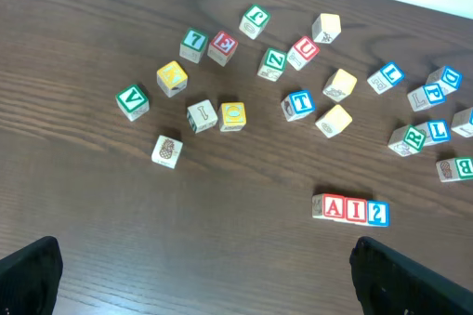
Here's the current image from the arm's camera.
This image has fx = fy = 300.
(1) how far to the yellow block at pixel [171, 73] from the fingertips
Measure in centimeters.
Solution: About 32.6 centimeters.
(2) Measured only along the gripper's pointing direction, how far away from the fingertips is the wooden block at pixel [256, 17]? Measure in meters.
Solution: About 0.398 meters.
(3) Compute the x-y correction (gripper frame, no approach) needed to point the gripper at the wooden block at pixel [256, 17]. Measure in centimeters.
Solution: 7.4 centimeters right, then 5.1 centimeters up.
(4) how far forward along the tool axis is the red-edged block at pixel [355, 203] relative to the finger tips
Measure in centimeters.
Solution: About 24.2 centimeters.
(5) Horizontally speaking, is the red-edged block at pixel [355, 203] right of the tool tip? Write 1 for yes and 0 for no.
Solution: 1
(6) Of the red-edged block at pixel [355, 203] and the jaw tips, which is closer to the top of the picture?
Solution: The red-edged block at pixel [355, 203].
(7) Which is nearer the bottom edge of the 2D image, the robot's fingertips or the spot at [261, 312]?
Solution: The spot at [261, 312].
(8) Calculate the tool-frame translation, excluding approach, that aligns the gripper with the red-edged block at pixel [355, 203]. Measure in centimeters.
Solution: 19.3 centimeters right, then 16.0 centimeters down.
